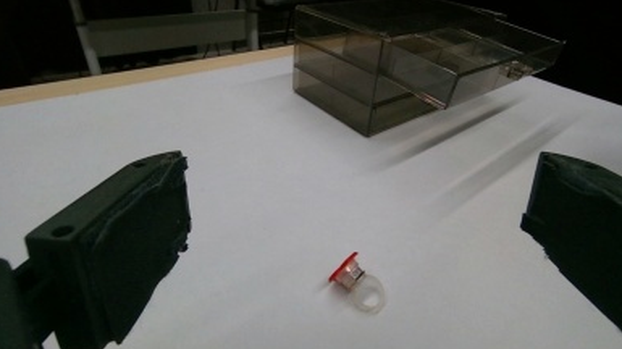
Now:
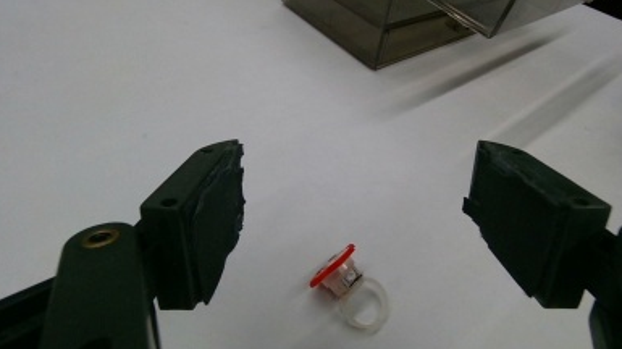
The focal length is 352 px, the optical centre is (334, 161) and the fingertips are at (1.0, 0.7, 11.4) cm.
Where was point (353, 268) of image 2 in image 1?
[357, 267]
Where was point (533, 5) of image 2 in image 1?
[475, 86]
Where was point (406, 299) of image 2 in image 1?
[399, 291]
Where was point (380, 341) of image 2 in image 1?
[380, 318]
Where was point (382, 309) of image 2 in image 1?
[381, 297]
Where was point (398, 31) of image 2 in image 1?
[382, 108]
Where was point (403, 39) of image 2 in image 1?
[387, 113]
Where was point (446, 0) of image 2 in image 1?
[413, 85]
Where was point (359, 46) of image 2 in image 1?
[355, 120]
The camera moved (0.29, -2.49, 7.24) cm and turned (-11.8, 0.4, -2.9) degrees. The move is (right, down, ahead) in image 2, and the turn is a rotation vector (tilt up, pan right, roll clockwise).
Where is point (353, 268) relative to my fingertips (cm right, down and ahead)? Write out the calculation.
In image 1: (357, 267)
Lens distortion: small
With the camera's turn undone = (357, 267) rotated by (11.8, -0.4, 2.9) degrees = (350, 192)
Shift in y = 192 − 268 = -76 px
Pixels from centre = 192 − 161 = 31 px
Depth = (focal length × move down − pixels from centre × move ahead) / shift = (352 × (-2.49) − 31 × 7.24) / (-76) = (-876.48 − 224.44) / (-76) = -1100.92 / (-76) = 14.5 cm
Right of the camera = (x − centre x) × depth / focal length = (353 − 334) × 14.5 / 352 = 0.8 cm
Down from the camera = (y − centre y) × depth / focal length = (268 − 161) × 14.5 / 352 = 4.4 cm
Offset = (right, down, depth) − fingertips = (0.8, 4.4, 14.5) − (1.0, 0.7, 11.4) = (-0.2, 3.7, 3.1) cm
Is that point where the fingertips would close? no
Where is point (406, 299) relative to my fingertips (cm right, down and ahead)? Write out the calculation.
In image 1: (399, 291)
Lens distortion: small
With the camera's turn undone = (399, 291) rotated by (11.8, -0.4, 2.9) degrees = (389, 216)
Shift in y = 216 − 299 = -83 px
Pixels from centre = 216 − 161 = 55 px
Depth = (focal length × move down − pixels from centre × move ahead) / shift = (352 × (-2.49) − 55 × 7.24) / (-83) = (-876.48 − 398.2) / (-83) = -1274.68 / (-83) = 15.4 cm
Right of the camera = (x − centre x) × depth / focal length = (406 − 334) × 15.4 / 352 = 3.1 cm
Down from the camera = (y − centre y) × depth / focal length = (299 − 161) × 15.4 / 352 = 6.0 cm
Offset = (right, down, depth) − fingertips = (3.1, 6.0, 15.4) − (1.0, 0.7, 11.4) = (2.1, 5.3, 4.0) cm
Is that point where the fingertips would close? no
